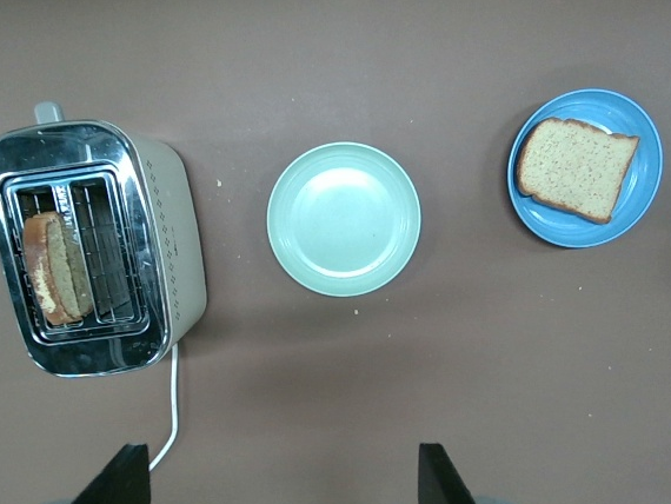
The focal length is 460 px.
Is the slice small enough across to fit a 6.9 centimeters opening? Reply YES or NO.

NO

how wide would u say the blue plate is
Report lengths in centimetres.

~20 centimeters

If I'm looking through this camera, how far away is the blue plate, in centimetres?

~59 centimeters

